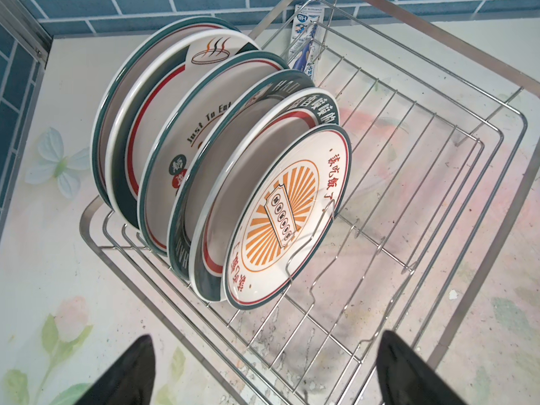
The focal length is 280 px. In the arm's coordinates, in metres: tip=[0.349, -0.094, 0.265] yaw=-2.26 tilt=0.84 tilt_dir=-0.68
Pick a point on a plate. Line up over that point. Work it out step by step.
Plate: pixel (281, 228)
Where the gripper would land: (262, 315)
Error right in the picture: about 0.019 m
Error up in the picture: about 0.073 m
Picture right, in the arm's axes = (cos(yaw), sin(yaw)) = (cos(-2.26), sin(-2.26)) = (-0.636, -0.772)
Picture up, in the arm's axes = (-sin(yaw), cos(yaw)) = (0.772, -0.636)
Move = error right * picture right + error up * picture up = 0.019 * (-0.636, -0.772) + 0.073 * (0.772, -0.636) = (0.044, -0.061) m
Target = tip + move = (0.349, -0.094) + (0.044, -0.061) = (0.393, -0.155) m
Distance to move = sqrt(0.044^2 + (-0.061)^2) = 0.075 m
Lined up before the move (within 0.02 m)? 0.075 >= 0.02, so no
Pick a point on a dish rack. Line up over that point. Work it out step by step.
Dish rack: pixel (450, 136)
Where the gripper would land: (262, 315)
Error right in the picture: about 0.266 m
Error up in the picture: about 0.213 m
Picture right, in the arm's axes = (cos(yaw), sin(yaw)) = (cos(-2.26), sin(-2.26)) = (-0.636, -0.772)
Picture up, in the arm's axes = (-sin(yaw), cos(yaw)) = (0.772, -0.636)
Move = error right * picture right + error up * picture up = 0.266 * (-0.636, -0.772) + 0.213 * (0.772, -0.636) = (-0.005, -0.341) m
Target = tip + move = (0.349, -0.094) + (-0.005, -0.341) = (0.344, -0.435) m
Distance to move = sqrt((-0.005)^2 + (-0.341)^2) = 0.341 m
Lined up before the move (within 0.02 m)? 0.341 >= 0.02, so no
